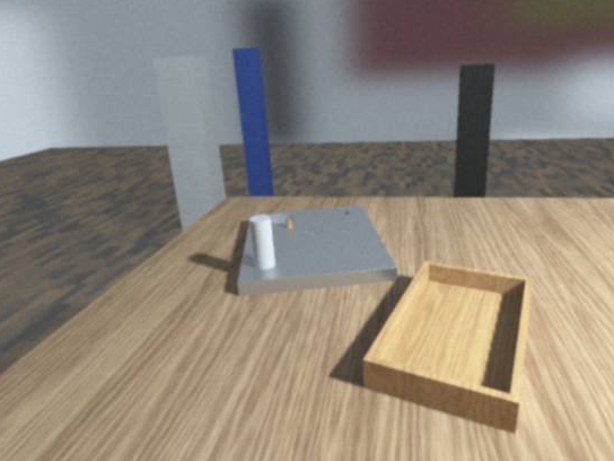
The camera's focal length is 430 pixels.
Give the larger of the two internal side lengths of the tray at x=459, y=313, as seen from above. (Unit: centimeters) 13.2 cm
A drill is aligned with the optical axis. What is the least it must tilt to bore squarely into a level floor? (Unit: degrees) 68°
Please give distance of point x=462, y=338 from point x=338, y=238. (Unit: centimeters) 18.3 cm
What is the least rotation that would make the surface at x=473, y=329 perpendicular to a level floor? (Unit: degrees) 90°
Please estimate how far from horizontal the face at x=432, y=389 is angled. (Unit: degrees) 90°
